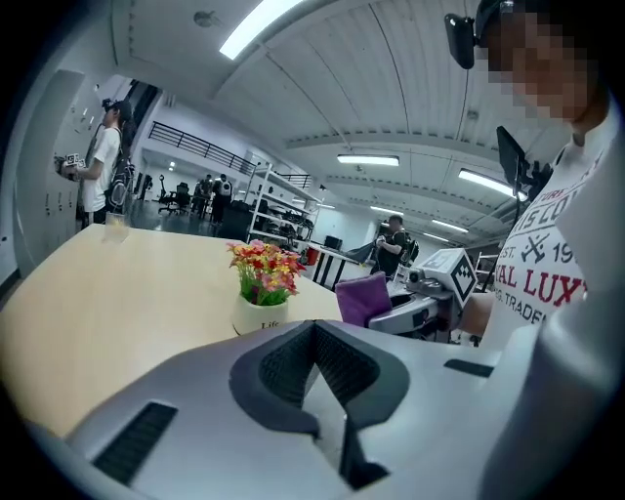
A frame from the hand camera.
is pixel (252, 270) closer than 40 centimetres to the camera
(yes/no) yes
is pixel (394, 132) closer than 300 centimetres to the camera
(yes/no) yes
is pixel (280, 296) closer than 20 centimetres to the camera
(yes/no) no
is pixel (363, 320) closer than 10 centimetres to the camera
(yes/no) no
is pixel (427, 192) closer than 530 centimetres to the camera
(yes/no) yes
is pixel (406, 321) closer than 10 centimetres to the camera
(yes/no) no
